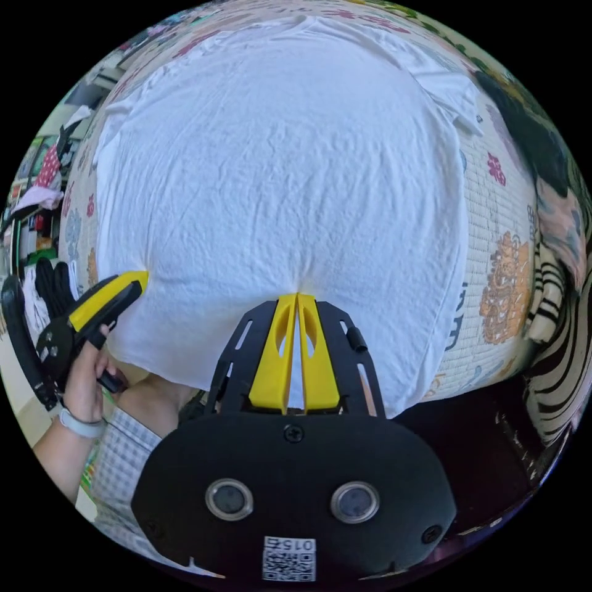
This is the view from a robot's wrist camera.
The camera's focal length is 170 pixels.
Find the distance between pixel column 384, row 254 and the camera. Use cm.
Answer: Pixel column 384, row 254 lies at roughly 13.2 cm from the camera.
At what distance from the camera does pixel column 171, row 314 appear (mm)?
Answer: The camera sees pixel column 171, row 314 at a depth of 176 mm.
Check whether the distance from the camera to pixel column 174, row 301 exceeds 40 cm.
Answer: No.
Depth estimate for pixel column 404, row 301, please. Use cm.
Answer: The camera is separated from pixel column 404, row 301 by 14.1 cm.
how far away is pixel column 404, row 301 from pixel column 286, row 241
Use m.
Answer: The distance of pixel column 286, row 241 from pixel column 404, row 301 is about 0.120 m.
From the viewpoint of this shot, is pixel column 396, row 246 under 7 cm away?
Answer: No.
